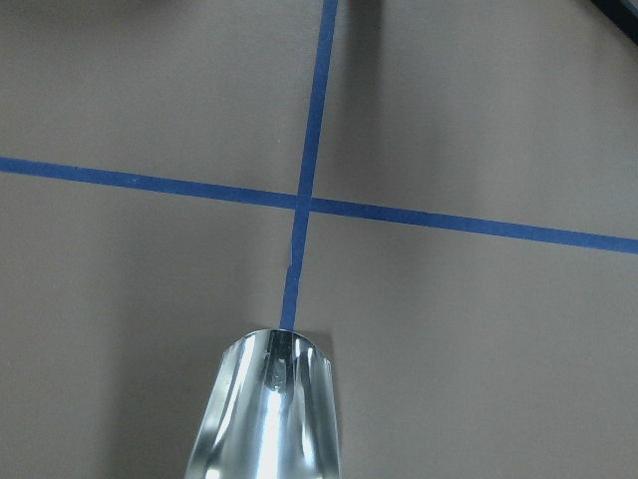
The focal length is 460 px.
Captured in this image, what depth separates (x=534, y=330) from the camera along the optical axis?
0.330 m

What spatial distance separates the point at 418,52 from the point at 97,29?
228 mm

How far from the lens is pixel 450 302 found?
1.077 feet

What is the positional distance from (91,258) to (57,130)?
0.093m

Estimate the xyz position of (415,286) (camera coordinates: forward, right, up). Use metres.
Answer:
(0.328, 0.067, -0.035)

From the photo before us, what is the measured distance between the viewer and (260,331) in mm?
315

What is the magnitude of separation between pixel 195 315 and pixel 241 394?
63mm

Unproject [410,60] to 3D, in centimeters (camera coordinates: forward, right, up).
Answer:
(33.0, 6.4, 12.7)

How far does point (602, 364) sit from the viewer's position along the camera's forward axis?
0.331 metres

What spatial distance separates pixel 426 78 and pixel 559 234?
147mm

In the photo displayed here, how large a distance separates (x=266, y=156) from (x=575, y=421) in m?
0.291

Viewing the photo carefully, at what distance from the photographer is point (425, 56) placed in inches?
13.00

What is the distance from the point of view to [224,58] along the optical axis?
32.6 centimetres

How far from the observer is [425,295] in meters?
0.328

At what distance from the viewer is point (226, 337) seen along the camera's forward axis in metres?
0.323

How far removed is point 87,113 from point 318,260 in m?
0.192

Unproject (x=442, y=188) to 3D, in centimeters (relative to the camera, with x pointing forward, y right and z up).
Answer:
(32.9, 8.7, 3.6)

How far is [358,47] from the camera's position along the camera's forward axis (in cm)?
32.9
